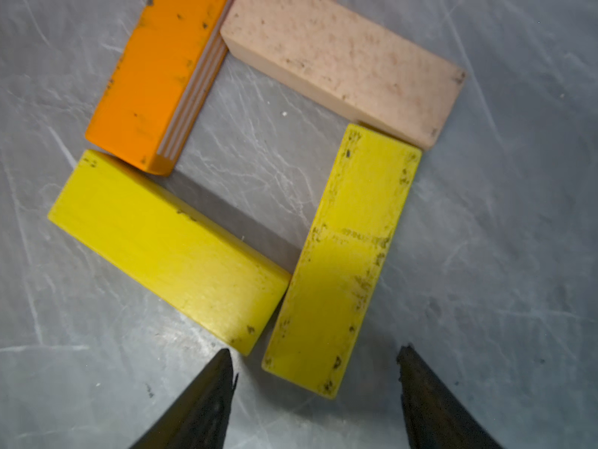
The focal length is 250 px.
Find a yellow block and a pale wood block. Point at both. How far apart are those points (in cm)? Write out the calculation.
Yellow block: pixel (194, 264), depth ~ 9.2 cm
Pale wood block: pixel (355, 67), depth ~ 9.2 cm
Gap in the image plane ~ 8.9 cm
Depth gap = 9.2 - 9.2 = 0.0 cm
Distance = sqrt(gap in the image plane**2 + depth gap**2) = sqrt(8.9**2 + 0.0**2) = 8.9 cm
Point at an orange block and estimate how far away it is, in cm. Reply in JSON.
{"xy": [173, 53], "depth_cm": 9.4}
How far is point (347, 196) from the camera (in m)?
0.091
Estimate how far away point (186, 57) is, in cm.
9.4
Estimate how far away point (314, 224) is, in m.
0.091
